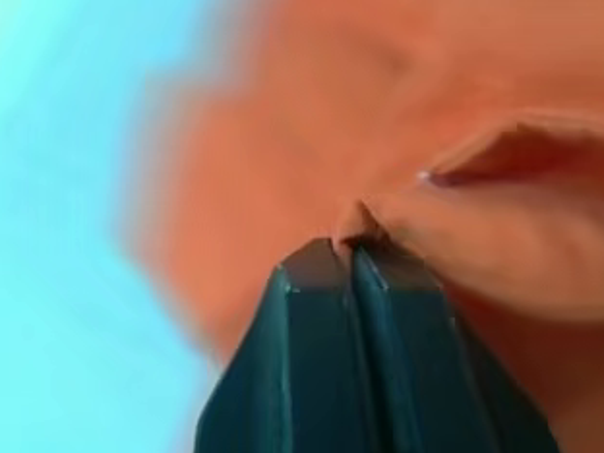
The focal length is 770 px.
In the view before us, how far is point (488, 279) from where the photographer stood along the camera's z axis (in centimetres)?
8.7

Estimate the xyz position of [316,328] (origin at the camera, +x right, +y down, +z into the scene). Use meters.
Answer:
(0.001, 0.010, 0.074)

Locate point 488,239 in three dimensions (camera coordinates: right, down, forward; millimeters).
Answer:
(21, 1, 89)

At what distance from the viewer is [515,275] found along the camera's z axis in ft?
0.29

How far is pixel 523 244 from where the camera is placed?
90 mm

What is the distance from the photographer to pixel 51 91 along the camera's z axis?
0.23m

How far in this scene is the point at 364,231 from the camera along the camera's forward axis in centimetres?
8.7

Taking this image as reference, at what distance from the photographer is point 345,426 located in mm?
65

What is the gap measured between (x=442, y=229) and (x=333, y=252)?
0.51 inches

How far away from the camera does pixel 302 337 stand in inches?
2.85

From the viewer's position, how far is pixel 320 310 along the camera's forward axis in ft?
0.25

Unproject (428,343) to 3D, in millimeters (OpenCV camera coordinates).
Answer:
(12, 11, 72)

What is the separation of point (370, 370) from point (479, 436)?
0.47 inches

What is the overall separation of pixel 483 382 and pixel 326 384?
1.5cm

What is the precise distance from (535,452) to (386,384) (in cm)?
1.4

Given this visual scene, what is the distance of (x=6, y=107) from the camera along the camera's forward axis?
0.24m
